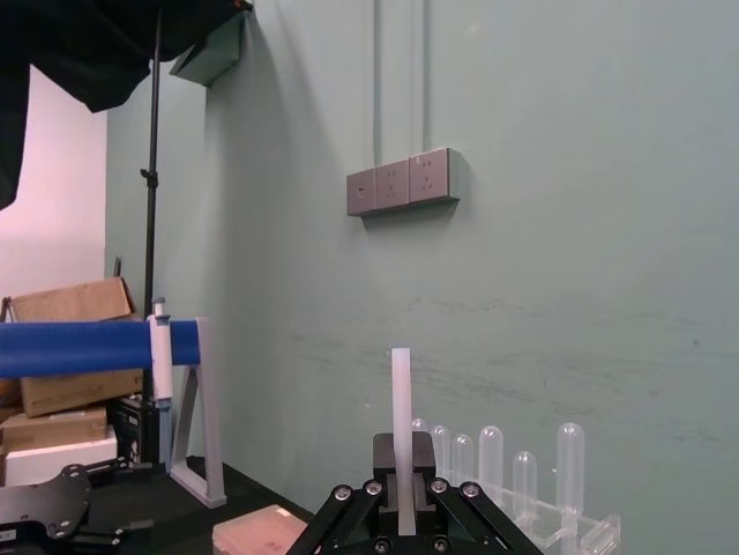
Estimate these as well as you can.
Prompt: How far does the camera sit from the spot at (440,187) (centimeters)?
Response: Looks like 80.9 centimetres.

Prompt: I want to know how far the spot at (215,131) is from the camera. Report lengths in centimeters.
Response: I'd estimate 152.6 centimetres.

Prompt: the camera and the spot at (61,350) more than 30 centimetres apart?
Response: Yes.

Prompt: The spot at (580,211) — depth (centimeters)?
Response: Around 66.2 centimetres.

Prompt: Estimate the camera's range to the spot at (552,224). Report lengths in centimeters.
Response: Looks like 69.2 centimetres.

